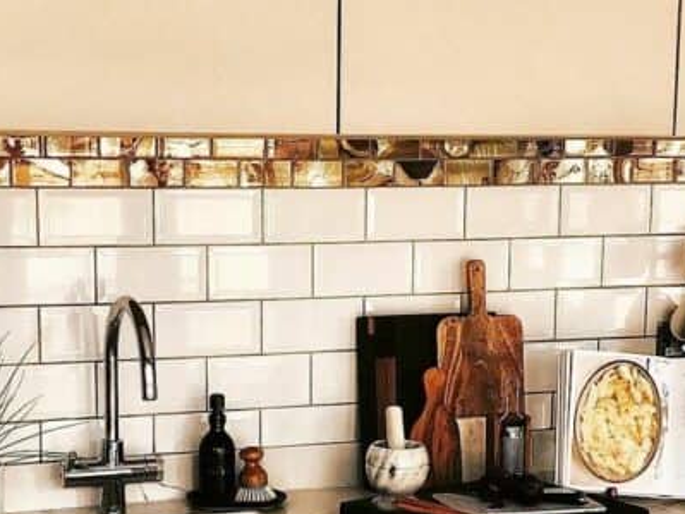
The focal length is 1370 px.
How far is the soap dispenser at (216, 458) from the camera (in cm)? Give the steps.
Opposite edges: (216, 393), (216, 509)
Physical span ≈ 21.4 cm
Span in the image = 509 - 393 = 116 px
Distance = focal length · physical span / span in the image = 1370 · 21.4 / 116 = 252.7 cm
